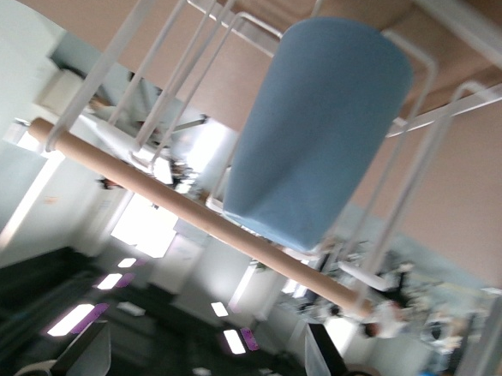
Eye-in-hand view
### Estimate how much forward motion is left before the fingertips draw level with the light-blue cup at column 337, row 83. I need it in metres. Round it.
around 0.01 m

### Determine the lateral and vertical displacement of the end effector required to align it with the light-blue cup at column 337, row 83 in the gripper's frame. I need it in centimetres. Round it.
6 cm to the right, 12 cm up

